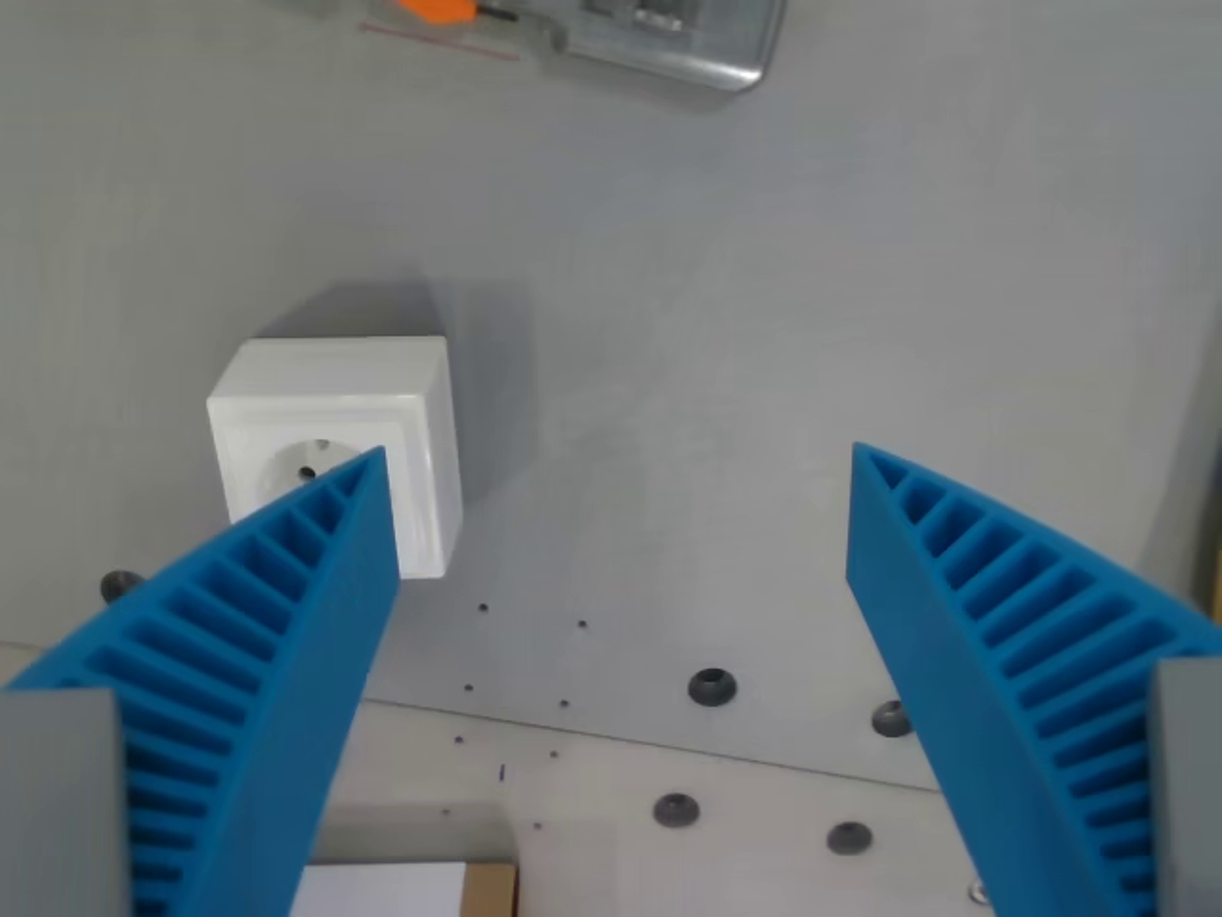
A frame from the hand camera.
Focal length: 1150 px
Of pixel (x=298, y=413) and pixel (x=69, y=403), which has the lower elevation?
Pixel (x=69, y=403)
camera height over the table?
34.4 cm
